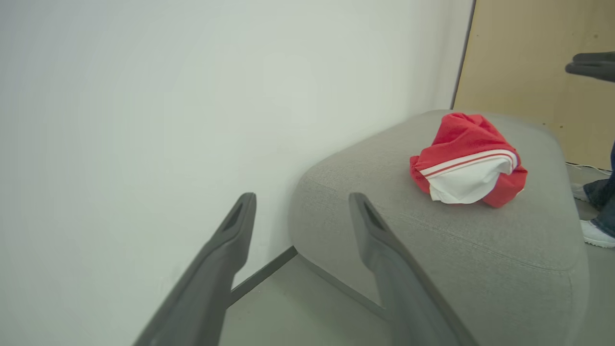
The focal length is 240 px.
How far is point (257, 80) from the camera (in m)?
0.466
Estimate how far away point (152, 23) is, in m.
0.305
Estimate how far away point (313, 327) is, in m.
0.547
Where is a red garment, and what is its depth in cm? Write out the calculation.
Location: (471, 153)
Endpoints: (435, 138), (508, 201)
Span in pixels = √((508 − 435)² + (201 − 138)²) = 96 px
Physical span ≈ 15.0 cm
Depth = focal length × physical span ÷ span in pixels = 240 × 15.0 ÷ 96 = 37.5 cm
